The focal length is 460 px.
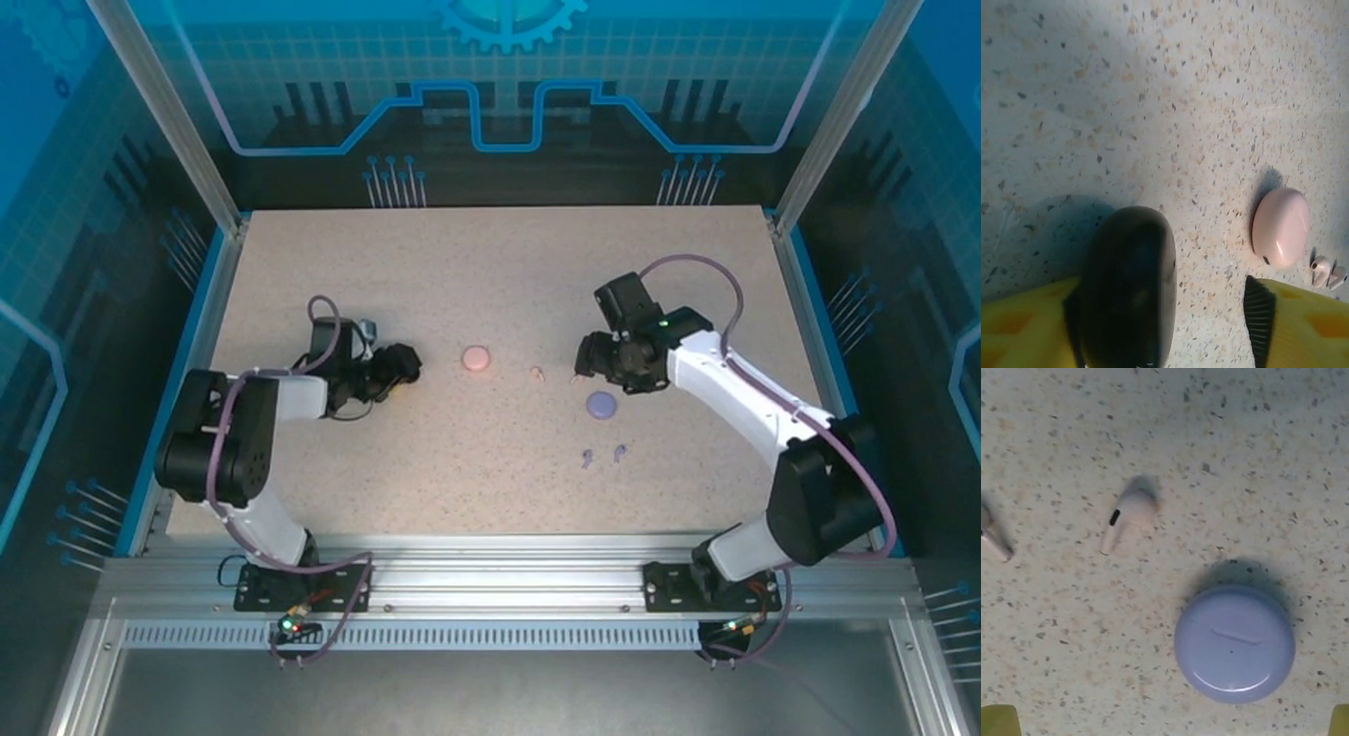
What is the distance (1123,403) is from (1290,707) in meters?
0.151

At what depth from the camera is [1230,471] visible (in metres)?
0.196

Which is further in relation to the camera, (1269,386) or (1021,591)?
(1021,591)

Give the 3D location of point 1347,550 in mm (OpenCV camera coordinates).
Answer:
(75, -1, 189)

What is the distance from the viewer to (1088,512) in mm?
210

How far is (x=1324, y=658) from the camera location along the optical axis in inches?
7.65

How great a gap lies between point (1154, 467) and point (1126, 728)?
0.397 feet

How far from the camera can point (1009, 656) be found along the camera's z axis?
0.738ft

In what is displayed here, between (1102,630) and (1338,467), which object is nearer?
(1338,467)

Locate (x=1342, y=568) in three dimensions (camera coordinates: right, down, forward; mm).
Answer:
(73, 7, 190)

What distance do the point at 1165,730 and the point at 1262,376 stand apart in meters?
0.161

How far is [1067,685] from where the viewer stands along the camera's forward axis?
8.66 inches

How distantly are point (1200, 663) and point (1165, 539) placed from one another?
56mm

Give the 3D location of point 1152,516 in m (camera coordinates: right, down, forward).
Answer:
(-0.005, -0.016, 0.201)

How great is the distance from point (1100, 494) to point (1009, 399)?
0.205 ft

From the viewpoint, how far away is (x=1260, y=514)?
7.67 inches

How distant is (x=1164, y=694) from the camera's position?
0.690 feet

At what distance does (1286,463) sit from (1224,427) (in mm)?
30

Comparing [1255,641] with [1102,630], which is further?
[1102,630]

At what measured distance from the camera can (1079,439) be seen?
8.21 inches

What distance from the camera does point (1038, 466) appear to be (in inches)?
8.42
